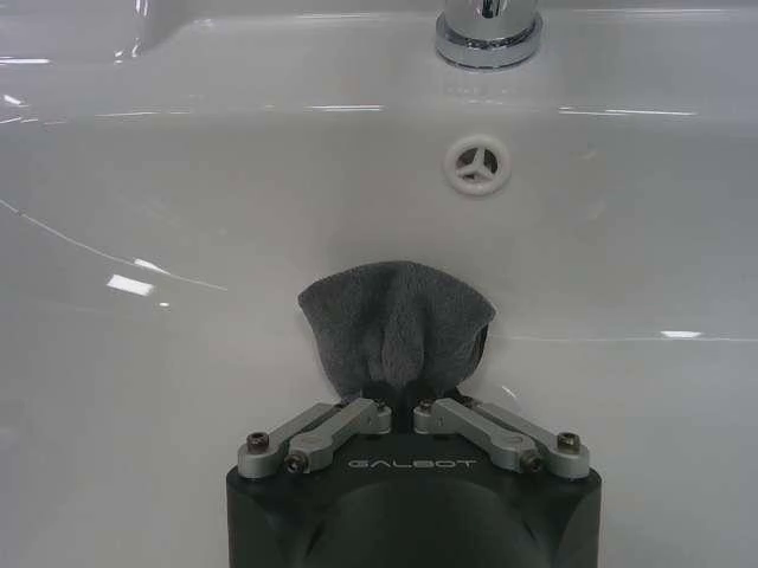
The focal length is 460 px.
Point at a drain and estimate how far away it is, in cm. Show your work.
Pixel: (477, 162)
Edges: (443, 165), (509, 165)
Size in pixels = 509 - 443 = 66 px
Real size ≈ 2.9 cm
Depth = focal length · real size / size in pixels = 460 · 2.9 / 66 = 20.2 cm
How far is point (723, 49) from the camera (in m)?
0.208
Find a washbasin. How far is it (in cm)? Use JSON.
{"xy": [211, 154], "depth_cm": 21.9}
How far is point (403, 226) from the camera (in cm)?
22.8
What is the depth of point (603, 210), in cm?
20.4
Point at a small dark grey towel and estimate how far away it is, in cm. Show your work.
Pixel: (396, 324)
Edges: (395, 261), (398, 390)
Size in pixels = √((398 - 395)² + (390 - 261)²) = 129 px
Real size ≈ 5.3 cm
Depth = focal length · real size / size in pixels = 460 · 5.3 / 129 = 18.9 cm
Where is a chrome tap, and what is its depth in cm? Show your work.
Pixel: (482, 34)
Edges: (437, 34), (539, 34)
Size in pixels = 539 - 437 = 102 px
Real size ≈ 4.6 cm
Depth = focal length · real size / size in pixels = 460 · 4.6 / 102 = 20.7 cm
